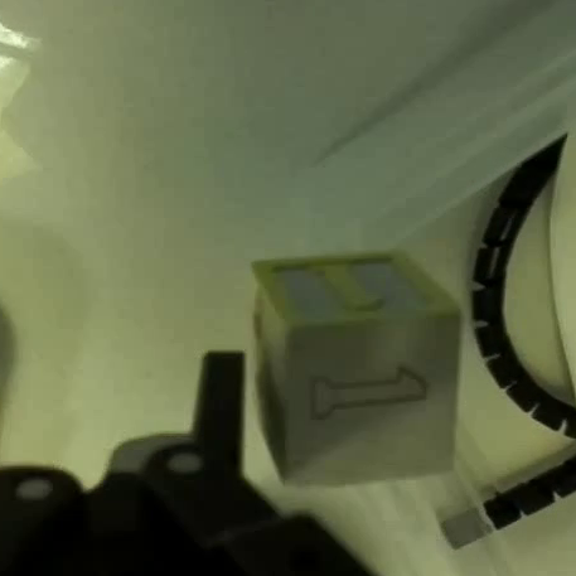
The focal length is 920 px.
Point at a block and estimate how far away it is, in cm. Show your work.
Pixel: (359, 329)
Edge pixels: (354, 255), (365, 482)
Size in the image = √((365 − 354)² + (482 − 255)²) = 227 px
Actual size ≈ 3.9 cm
Distance from the camera = focal length × actual size / size in the image = 920 × 3.9 / 227 = 15.8 cm
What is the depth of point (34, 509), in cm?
10.9
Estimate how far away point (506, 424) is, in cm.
32.2
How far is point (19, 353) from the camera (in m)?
0.29
